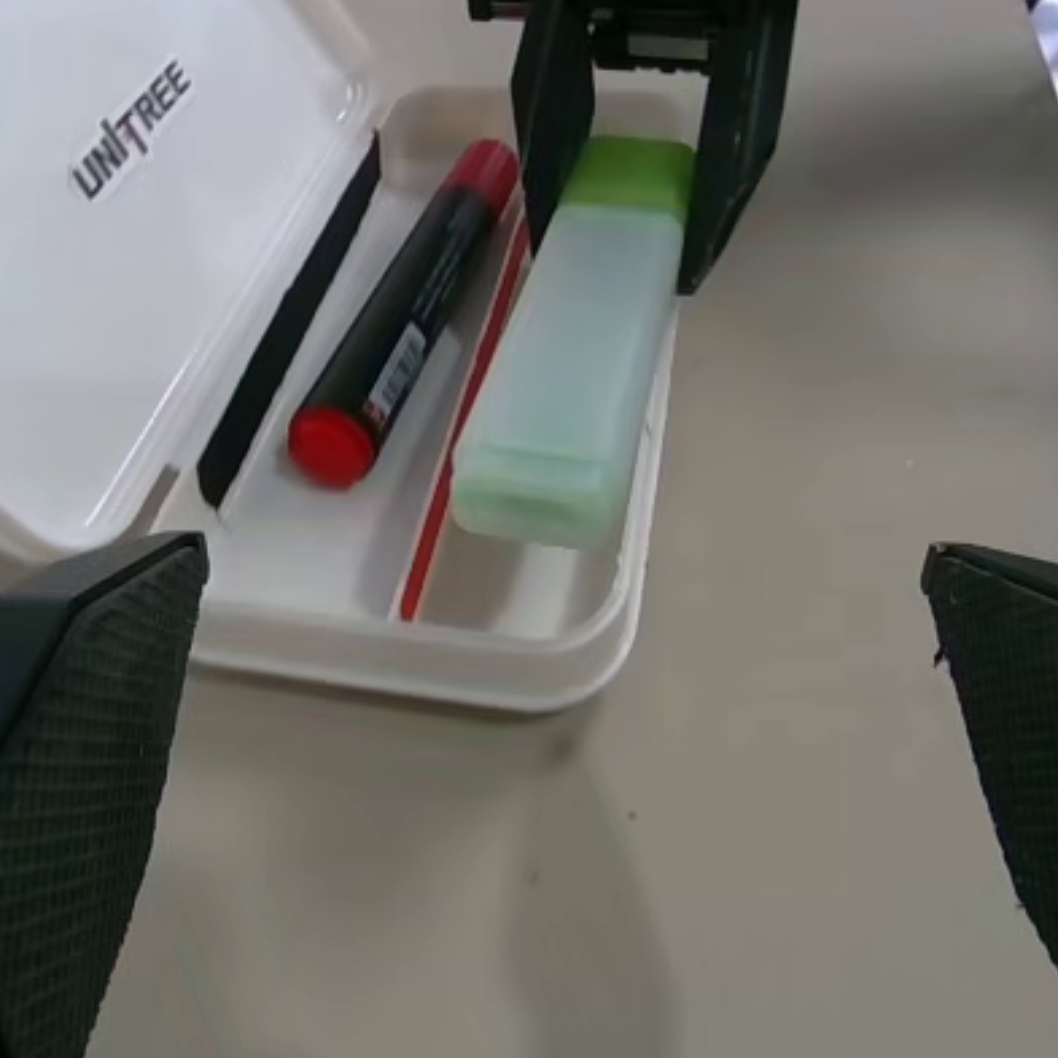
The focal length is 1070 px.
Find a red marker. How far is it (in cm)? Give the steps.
Position in the image: (345, 421)
Edge pixels: (373, 293), (440, 328)
Size in the image = sqrt((440 - 373)**2 + (328 - 293)**2) = 76 px
True size ~ 1.7 cm
Distance = focal length * true size / size in the image = 1070 * 1.7 / 76 = 23.9 cm
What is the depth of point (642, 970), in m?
0.16
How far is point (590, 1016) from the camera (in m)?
0.16
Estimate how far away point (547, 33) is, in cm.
22.3
